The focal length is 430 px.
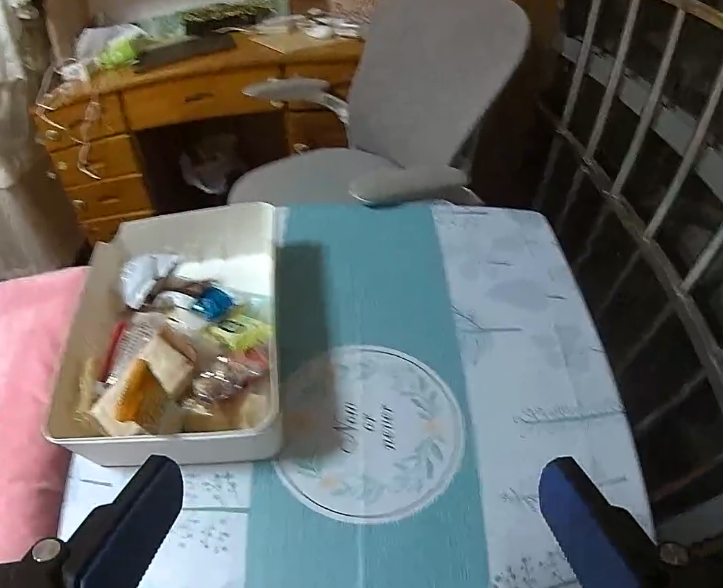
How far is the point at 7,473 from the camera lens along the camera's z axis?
18.22 inches

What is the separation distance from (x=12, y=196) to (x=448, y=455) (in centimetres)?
151.7

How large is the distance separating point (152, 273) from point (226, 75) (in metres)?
0.83

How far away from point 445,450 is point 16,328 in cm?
80.7

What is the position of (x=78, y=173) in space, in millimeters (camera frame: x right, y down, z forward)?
(-942, -432, 1178)

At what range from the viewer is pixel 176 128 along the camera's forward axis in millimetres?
1477

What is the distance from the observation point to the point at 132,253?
1.805 ft

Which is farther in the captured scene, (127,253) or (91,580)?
(127,253)

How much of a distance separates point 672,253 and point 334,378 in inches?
21.38

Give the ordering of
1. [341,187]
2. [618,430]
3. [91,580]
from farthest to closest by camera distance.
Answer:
[341,187] → [618,430] → [91,580]

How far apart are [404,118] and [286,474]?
0.80 m

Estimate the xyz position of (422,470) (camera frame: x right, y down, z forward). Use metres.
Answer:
(0.061, 0.172, 0.393)

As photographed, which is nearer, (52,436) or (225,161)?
(52,436)

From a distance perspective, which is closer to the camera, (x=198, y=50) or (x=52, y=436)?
(x=52, y=436)

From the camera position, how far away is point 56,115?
99.6cm

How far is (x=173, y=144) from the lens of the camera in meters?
1.47

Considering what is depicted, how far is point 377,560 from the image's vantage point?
33.2cm

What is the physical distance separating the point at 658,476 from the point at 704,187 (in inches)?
17.92

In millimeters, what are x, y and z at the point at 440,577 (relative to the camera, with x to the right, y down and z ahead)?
(74, 253, 321)

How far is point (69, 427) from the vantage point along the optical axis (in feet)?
1.15

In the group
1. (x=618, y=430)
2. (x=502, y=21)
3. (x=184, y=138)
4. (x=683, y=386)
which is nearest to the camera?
(x=618, y=430)

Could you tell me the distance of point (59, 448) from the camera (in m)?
0.54

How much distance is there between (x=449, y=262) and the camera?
0.59 metres
